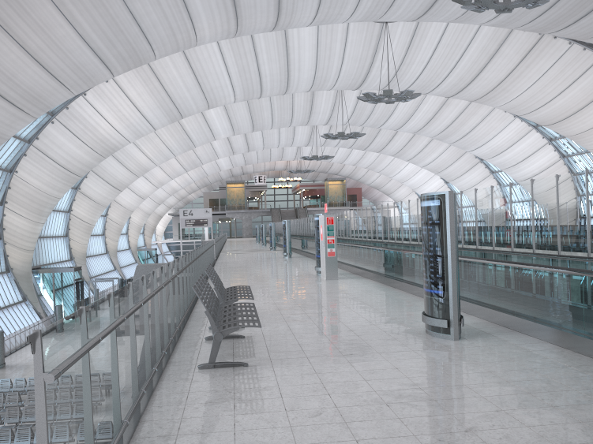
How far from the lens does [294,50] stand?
45.6 meters

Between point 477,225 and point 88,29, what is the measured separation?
64.7ft

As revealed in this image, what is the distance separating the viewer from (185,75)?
45.5 meters

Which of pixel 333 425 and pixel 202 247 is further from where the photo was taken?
pixel 202 247

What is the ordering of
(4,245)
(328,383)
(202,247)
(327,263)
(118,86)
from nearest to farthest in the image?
(328,383) → (327,263) → (202,247) → (118,86) → (4,245)

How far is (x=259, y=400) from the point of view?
6.10 metres

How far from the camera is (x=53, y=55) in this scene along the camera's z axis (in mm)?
28915

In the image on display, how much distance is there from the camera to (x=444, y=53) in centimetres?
4694

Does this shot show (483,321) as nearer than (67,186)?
Yes

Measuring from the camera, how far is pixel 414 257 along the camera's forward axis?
14771 mm

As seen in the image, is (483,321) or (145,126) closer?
(483,321)

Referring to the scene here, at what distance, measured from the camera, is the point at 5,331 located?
4256cm

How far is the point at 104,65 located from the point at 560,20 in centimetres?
2210

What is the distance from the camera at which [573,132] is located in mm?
53588

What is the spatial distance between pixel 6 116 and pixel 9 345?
15.3 meters

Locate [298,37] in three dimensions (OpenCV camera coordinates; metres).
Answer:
(0.17, -11.74, 44.57)

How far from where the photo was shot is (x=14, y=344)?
41.1 m

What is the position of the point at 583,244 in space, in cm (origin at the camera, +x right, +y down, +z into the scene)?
(440, 35, 1053)

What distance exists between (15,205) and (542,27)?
34164mm

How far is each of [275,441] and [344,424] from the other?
1.97ft

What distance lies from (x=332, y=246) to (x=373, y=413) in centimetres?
1400

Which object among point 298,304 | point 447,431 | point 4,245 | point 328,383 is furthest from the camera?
point 4,245

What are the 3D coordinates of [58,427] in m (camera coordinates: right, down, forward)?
(-1.19, 1.03, 3.56)
